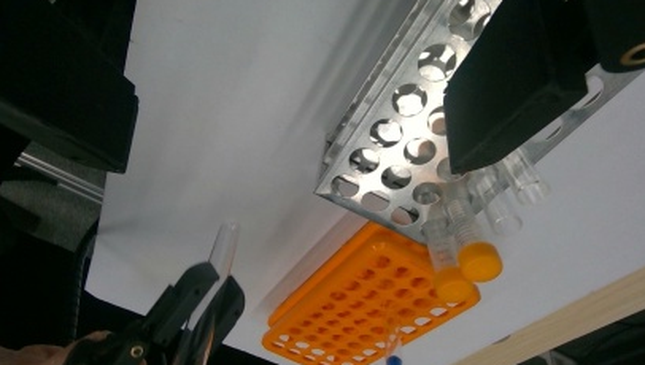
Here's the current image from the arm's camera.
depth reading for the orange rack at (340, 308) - 35.3 centimeters
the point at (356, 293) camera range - 33.3 centimeters
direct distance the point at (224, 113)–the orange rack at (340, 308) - 22.2 centimeters
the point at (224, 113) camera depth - 28.9 centimeters
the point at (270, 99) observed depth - 27.6 centimeters
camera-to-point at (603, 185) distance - 28.6 centimeters
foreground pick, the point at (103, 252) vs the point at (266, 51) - The point at (266, 51)
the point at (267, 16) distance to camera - 23.9 centimeters
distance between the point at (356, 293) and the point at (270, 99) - 19.7 centimeters
